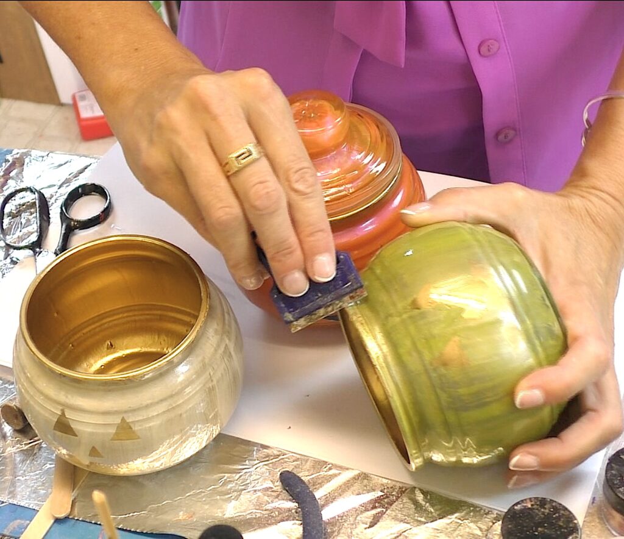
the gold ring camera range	51.0 cm
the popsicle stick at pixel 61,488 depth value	56.3 cm
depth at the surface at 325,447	57.5 cm
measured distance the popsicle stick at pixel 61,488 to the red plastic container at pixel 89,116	75.1 cm
